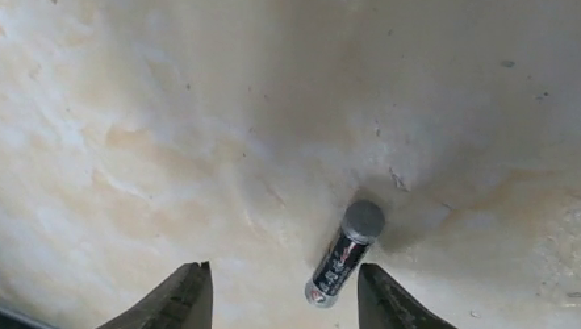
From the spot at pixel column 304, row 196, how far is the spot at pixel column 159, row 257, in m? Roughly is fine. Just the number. 0.09
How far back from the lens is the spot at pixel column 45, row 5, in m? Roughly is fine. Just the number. 0.15
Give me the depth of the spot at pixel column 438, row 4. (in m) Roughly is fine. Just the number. 0.10
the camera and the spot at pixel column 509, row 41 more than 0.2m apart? No
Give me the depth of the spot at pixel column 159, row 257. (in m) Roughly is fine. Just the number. 0.22
